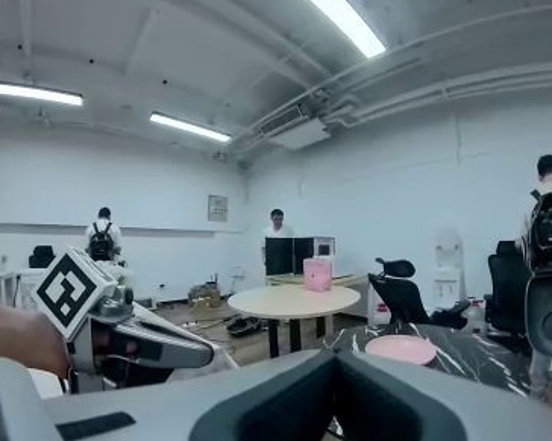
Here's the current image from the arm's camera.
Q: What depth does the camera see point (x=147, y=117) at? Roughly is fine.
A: About 389 centimeters.
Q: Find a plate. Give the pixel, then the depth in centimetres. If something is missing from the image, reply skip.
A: (x=401, y=350), 67 centimeters
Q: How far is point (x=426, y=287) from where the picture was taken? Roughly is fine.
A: That's 213 centimeters.
